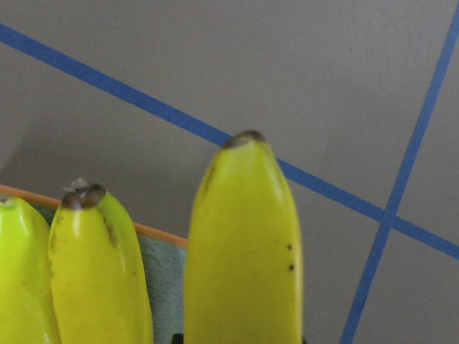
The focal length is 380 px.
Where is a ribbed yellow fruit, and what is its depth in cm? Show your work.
Location: (244, 250)
Edges: (188, 237), (300, 237)
Apparent span = 300 - 188 = 112 px
Actual span ≈ 3.5 cm
Distance from the camera = focal length · actual span / apparent span = 380 · 3.5 / 112 = 11.9 cm
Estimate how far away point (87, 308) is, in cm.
15.8
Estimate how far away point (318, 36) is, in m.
0.284
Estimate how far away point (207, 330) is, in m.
0.111
